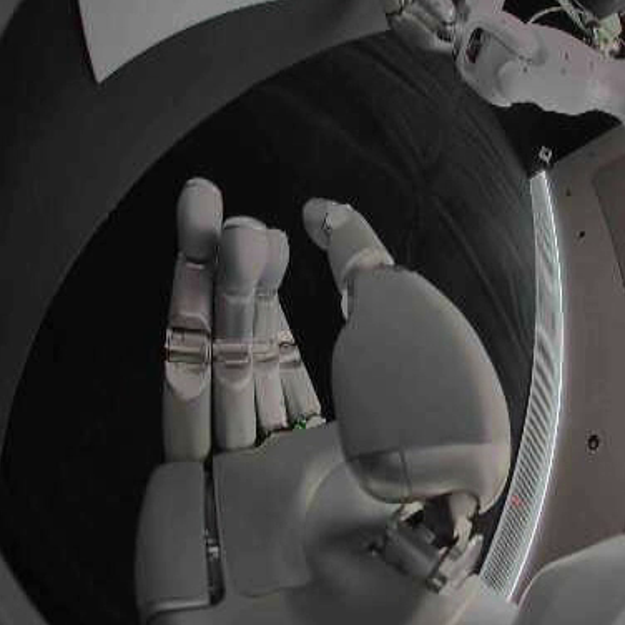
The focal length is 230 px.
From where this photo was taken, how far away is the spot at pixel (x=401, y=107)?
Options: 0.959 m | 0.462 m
0.959 m
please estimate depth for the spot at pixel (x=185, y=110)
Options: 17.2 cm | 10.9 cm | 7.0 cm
17.2 cm
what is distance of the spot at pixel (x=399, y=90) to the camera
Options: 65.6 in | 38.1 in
38.1 in
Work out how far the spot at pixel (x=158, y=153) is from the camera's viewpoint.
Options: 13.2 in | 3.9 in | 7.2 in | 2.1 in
7.2 in
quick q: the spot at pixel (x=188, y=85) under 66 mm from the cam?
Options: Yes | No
No
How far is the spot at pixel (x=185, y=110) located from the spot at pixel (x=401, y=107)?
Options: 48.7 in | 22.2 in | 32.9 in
48.7 in
